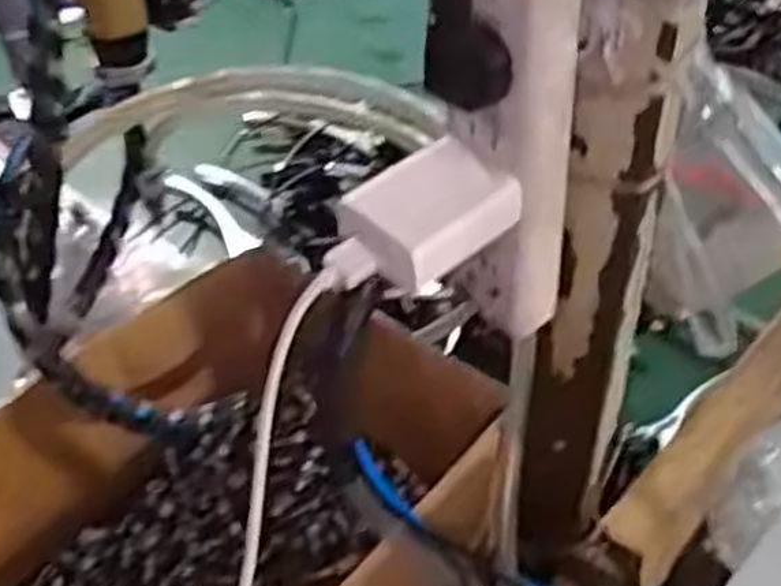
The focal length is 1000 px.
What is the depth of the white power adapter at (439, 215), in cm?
39.3
